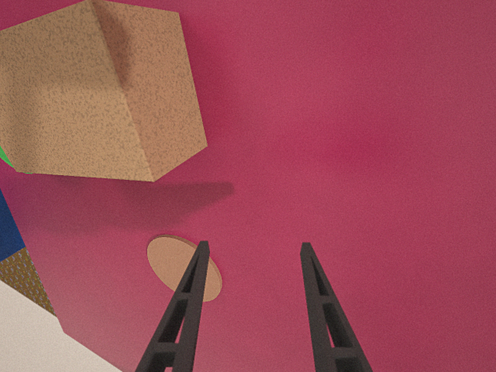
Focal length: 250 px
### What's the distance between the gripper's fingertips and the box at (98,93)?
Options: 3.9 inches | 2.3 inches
3.9 inches

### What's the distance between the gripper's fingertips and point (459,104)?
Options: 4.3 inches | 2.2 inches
4.3 inches

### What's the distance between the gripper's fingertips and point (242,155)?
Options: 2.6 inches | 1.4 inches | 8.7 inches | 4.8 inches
2.6 inches

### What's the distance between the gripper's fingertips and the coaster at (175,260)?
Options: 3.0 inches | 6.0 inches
6.0 inches

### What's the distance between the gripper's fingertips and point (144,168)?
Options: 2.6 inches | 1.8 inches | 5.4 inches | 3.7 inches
2.6 inches

